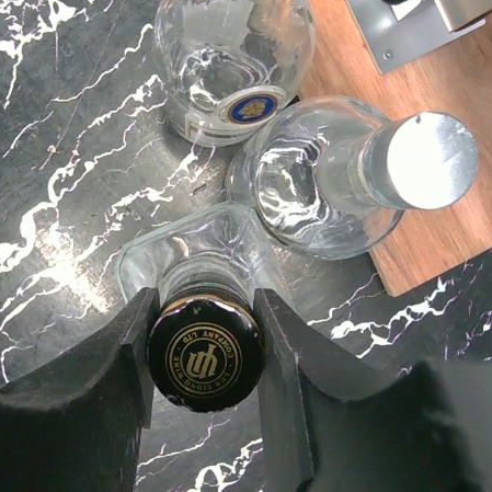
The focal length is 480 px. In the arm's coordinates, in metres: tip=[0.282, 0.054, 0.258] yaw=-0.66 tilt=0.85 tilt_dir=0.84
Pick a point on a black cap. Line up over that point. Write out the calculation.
Black cap: at (205, 355)
Going straight down, the gripper lands at: (208, 294)
Error right in the image ≈ -0.003 m
Error up in the image ≈ -0.010 m
Image right, in the arm's axes = (cos(yaw), sin(yaw)) = (cos(-0.66), sin(-0.66)) = (0.790, -0.613)
Image up, in the arm's axes = (-sin(yaw), cos(yaw)) = (0.613, 0.790)
Move = error right × image right + error up × image up = -0.003 × (0.790, -0.613) + (-0.010) × (0.613, 0.790) = (-0.009, -0.006) m
Goal = tip + move = (0.282, 0.054) + (-0.009, -0.006) = (0.273, 0.048) m
Length of the move = √((-0.009)² + (-0.006)²) = 0.011 m
Lined up to begin with (within 0.02 m)? 0.011 < 0.02, so yes
